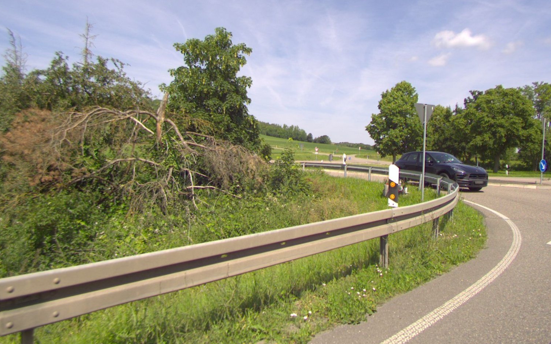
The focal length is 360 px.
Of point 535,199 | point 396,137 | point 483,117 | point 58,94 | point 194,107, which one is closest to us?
point 535,199

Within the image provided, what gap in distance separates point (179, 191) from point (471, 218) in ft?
30.7

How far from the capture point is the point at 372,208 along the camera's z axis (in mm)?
12933

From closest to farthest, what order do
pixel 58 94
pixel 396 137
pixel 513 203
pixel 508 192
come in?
pixel 513 203 < pixel 58 94 < pixel 508 192 < pixel 396 137

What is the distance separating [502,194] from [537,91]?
67.0 m

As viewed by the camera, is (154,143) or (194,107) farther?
(194,107)

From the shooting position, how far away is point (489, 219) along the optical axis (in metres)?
8.42

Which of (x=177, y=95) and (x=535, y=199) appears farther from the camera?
(x=177, y=95)

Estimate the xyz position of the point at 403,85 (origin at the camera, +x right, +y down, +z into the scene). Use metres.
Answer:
(20.08, -13.02, 56.34)

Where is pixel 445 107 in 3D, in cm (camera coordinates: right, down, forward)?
(3131, -1134, 6601)

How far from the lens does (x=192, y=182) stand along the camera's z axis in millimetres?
12885

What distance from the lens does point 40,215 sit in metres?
8.18

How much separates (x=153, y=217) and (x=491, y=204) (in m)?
10.3

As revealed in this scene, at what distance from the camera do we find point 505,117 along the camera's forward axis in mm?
41233

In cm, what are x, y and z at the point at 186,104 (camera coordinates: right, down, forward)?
(-391, -286, 1592)

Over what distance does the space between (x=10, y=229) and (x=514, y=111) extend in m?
48.0

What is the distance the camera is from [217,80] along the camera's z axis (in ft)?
54.1

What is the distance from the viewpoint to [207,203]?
43.1 feet

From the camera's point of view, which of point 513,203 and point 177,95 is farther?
point 177,95

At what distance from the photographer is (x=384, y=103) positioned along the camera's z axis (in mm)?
55030

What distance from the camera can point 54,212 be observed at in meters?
8.54

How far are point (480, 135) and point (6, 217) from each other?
151 ft

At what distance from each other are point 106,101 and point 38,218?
8.63m
